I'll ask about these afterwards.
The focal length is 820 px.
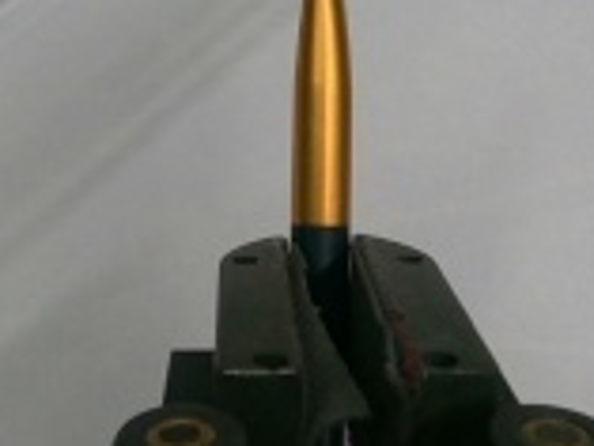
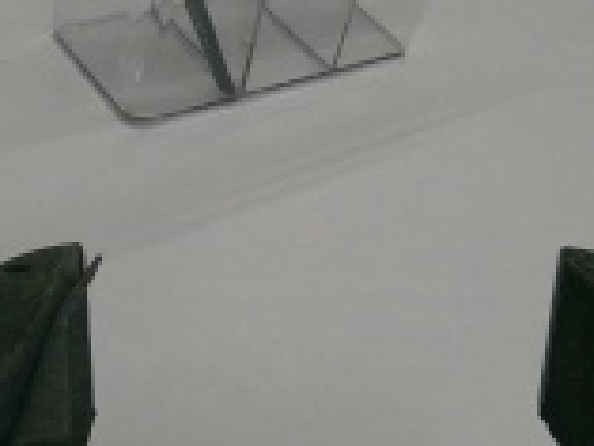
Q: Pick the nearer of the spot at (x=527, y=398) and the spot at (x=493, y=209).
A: Should be the spot at (x=527, y=398).
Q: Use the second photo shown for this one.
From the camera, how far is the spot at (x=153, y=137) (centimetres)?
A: It's 26.0 cm away.
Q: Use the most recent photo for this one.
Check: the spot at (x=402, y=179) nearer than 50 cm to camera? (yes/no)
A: Yes
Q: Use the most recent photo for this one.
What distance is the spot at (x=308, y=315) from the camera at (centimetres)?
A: Approximately 22.3 cm.
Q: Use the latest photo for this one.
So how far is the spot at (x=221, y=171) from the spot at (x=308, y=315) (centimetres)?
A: Estimated: 5.9 cm.
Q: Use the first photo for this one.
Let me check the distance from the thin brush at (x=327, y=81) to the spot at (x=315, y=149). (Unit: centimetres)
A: They're about 0.9 cm apart.
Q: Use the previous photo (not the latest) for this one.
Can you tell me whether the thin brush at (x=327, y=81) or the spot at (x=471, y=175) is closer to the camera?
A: the thin brush at (x=327, y=81)
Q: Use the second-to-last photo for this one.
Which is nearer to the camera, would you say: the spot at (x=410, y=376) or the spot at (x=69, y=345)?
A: Looks like the spot at (x=410, y=376).
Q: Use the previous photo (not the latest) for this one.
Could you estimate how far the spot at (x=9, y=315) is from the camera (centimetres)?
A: That's 15.6 cm.
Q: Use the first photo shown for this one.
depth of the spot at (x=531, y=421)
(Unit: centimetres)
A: That's 7.6 cm.
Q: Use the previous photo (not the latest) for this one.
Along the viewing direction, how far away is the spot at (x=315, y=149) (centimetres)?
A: About 10.3 cm.
